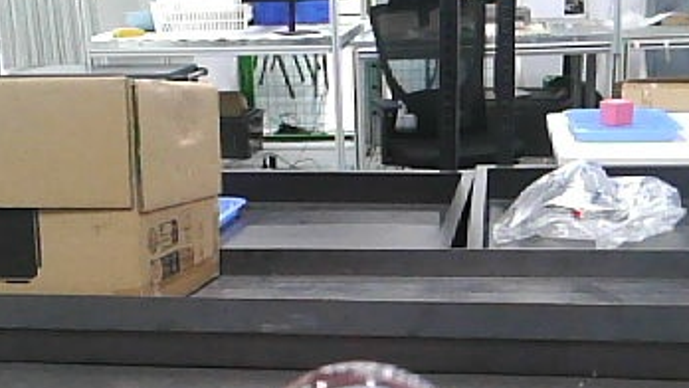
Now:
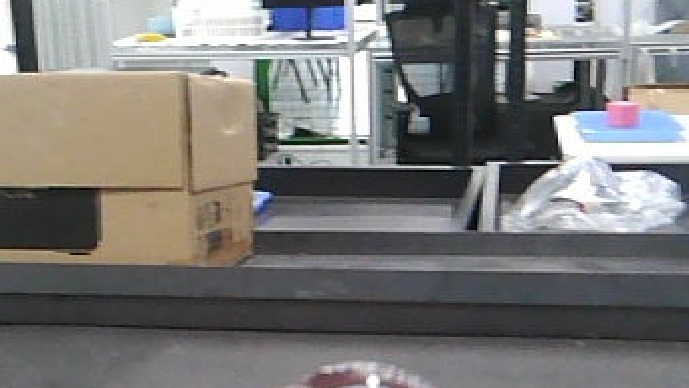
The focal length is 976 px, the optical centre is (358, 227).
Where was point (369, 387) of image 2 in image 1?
moved
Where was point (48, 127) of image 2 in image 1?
out of view
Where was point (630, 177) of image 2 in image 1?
[628, 182]
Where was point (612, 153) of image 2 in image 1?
[608, 155]
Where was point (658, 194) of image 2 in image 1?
[658, 202]
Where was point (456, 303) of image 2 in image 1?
[439, 337]
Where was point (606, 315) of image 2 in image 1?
[608, 350]
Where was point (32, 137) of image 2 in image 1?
out of view
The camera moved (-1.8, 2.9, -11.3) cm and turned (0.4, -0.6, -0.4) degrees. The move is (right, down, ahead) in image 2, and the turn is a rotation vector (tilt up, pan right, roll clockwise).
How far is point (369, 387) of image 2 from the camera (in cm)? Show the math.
Same point in image 1: it moved, so can't triangulate
Depth by eye ≈ 11.4 cm
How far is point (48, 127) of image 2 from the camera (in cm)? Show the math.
Same point in image 1: out of view, so can't triangulate
Depth by eye ≈ 105.3 cm
